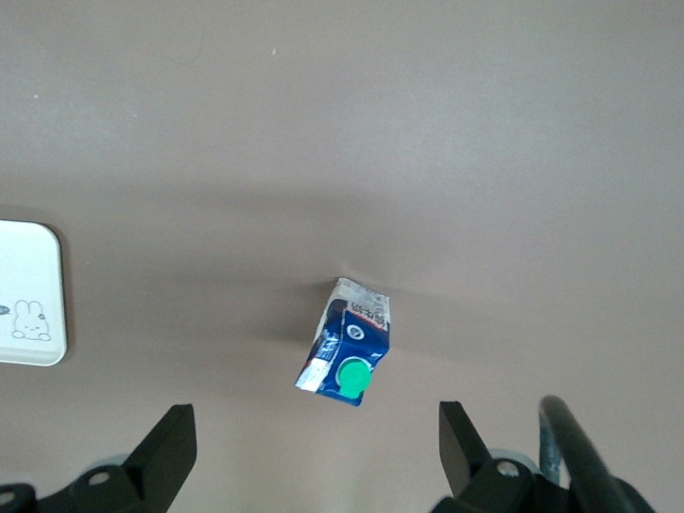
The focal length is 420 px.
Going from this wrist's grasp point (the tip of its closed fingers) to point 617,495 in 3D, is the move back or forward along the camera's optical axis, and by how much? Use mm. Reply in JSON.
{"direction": "back", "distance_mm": 73}

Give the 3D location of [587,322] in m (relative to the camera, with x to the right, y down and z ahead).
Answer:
(0.338, 0.089, 0.572)

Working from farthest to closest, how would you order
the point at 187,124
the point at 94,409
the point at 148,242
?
the point at 94,409 > the point at 148,242 > the point at 187,124

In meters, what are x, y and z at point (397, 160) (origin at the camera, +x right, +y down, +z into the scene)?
(0.068, -0.127, 0.540)

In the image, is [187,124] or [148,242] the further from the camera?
[148,242]

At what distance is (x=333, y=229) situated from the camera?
56.5 cm

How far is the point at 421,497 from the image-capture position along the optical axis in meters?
0.653

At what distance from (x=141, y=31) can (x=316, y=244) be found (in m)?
0.353

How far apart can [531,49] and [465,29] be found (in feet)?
0.278

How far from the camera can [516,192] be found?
0.540 metres

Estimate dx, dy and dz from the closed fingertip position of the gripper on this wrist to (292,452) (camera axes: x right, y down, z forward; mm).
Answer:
(-72, 247, 484)

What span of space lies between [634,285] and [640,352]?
10.0cm

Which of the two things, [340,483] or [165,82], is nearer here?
[165,82]

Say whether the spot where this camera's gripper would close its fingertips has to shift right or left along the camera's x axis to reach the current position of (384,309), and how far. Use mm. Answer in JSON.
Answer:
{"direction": "right", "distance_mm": 61}

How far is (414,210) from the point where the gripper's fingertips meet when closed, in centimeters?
42.1

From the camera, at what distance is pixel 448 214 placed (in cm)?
55.1

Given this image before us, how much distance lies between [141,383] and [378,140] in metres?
0.509

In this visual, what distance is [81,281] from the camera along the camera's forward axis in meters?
0.605

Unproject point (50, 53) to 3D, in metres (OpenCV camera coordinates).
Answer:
(-0.384, -0.267, 0.536)

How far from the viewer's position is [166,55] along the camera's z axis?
52.8cm

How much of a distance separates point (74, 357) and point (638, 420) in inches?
33.59

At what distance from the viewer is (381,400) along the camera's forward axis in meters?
0.618

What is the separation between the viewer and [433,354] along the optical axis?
59.7 cm

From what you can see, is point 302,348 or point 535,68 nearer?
point 535,68

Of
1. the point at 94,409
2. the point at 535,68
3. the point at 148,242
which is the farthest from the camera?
the point at 94,409

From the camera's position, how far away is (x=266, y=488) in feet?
2.188

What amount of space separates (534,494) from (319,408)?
1.855 ft
